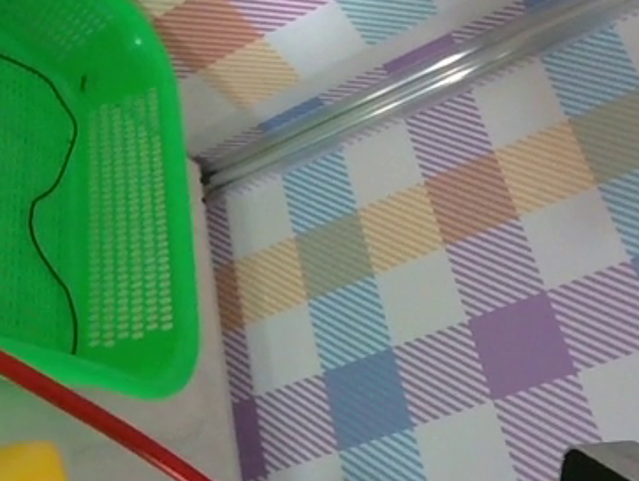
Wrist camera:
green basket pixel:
x=159, y=207
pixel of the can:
not visible
